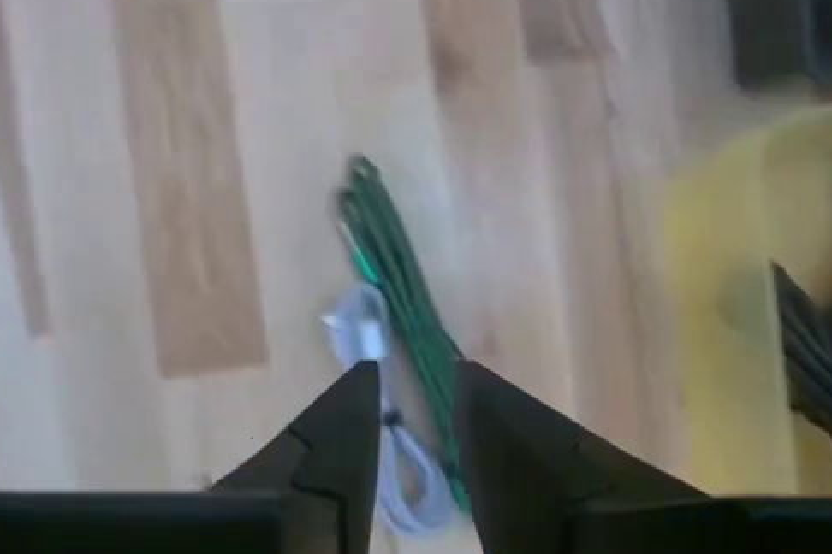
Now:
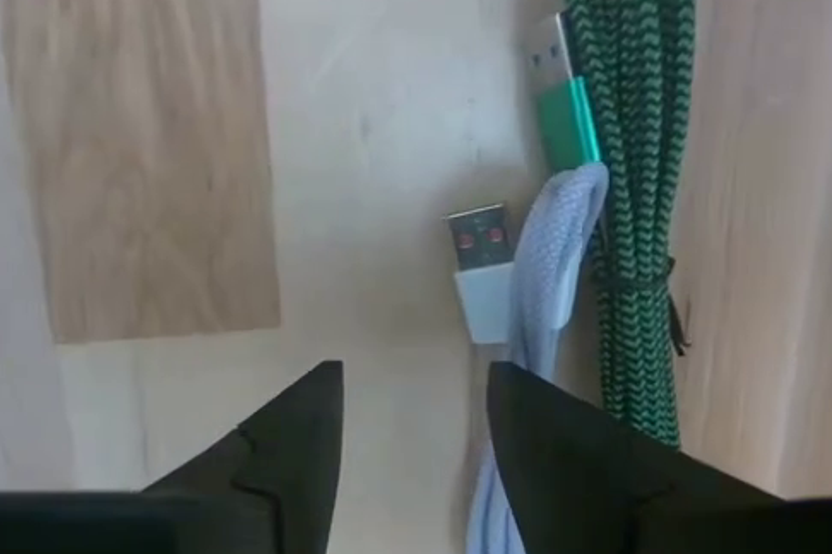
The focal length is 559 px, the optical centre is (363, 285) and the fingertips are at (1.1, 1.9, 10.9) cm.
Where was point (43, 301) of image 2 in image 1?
[155, 356]
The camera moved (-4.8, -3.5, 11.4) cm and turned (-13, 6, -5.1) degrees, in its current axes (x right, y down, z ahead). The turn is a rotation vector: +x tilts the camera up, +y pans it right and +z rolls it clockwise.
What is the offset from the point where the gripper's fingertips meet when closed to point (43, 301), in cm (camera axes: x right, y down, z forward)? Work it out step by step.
Same point in image 1: (155, 356)
Lens distortion: small
With the camera's turn undone = (155, 356) rotated by (13, -6, 5.1) degrees = (85, 207)
Parallax in y = 207 - 301 = -94 px
Pixels from centre = 207 - 285 = -78 px
Depth = (focal length × move down - pixels from centre × move ahead) / parallax = (559 × (-3.5) - (-78) × 11.4) / (-94) = (-1956.5 - (-889.2)) / (-94) = -1067.3 / (-94) = 11.4 cm
Right of the camera = (x - centre x) × depth / focal length = (43 - 363) × 11.4 / 559 = -6.5 cm
Down from the camera = (y - centre y) × depth / focal length = (301 - 285) × 11.4 / 559 = 0.3 cm
Offset = (right, down, depth) - fingertips = (-6.5, 0.3, 11.4) - (1.1, 1.9, 10.9) = (-7.6, -1.6, 0.5) cm
Between the fingers? no
